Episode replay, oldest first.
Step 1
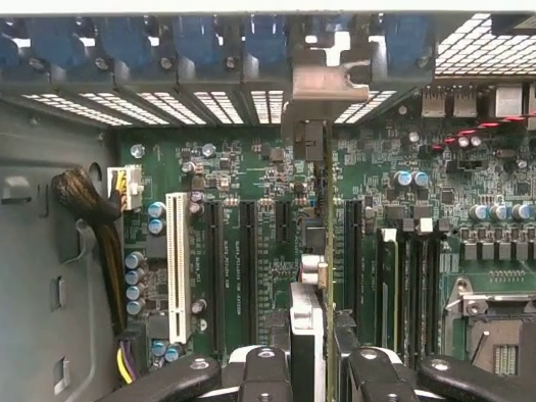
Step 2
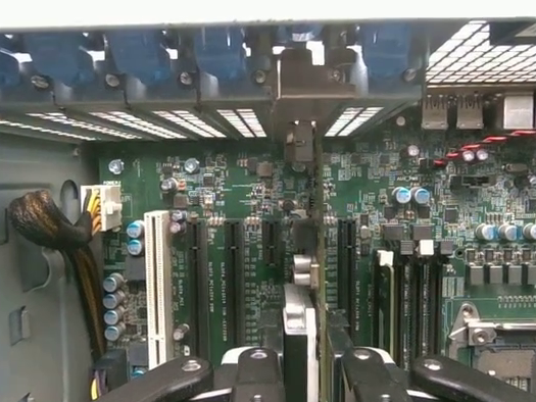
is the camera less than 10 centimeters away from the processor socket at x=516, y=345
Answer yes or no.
no

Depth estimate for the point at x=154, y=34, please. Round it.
10 centimeters

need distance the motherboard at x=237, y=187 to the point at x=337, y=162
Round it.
6 centimeters

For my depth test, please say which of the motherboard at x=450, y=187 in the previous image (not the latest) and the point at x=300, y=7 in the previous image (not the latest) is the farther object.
the motherboard at x=450, y=187 in the previous image (not the latest)

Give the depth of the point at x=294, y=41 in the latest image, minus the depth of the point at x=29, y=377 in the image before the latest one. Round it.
-6 centimeters

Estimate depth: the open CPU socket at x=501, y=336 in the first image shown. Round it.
24 centimeters

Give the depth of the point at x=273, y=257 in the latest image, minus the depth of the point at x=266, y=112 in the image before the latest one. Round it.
3 centimeters

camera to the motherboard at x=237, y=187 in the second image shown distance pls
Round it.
22 centimeters

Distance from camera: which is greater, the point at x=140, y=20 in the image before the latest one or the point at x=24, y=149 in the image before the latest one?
the point at x=24, y=149 in the image before the latest one

